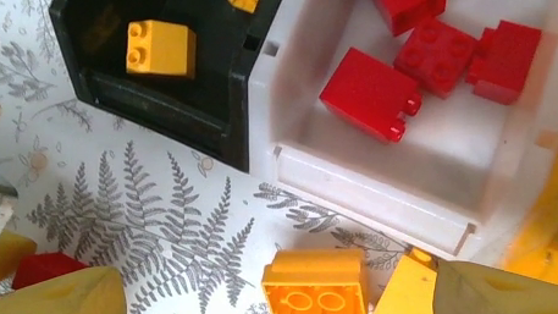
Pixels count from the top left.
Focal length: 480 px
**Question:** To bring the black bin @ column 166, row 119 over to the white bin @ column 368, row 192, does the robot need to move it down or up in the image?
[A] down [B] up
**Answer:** A

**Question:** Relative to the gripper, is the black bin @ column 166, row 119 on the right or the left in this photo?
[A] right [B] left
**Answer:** B

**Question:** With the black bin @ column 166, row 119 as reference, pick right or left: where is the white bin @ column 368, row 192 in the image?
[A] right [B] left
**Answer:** A

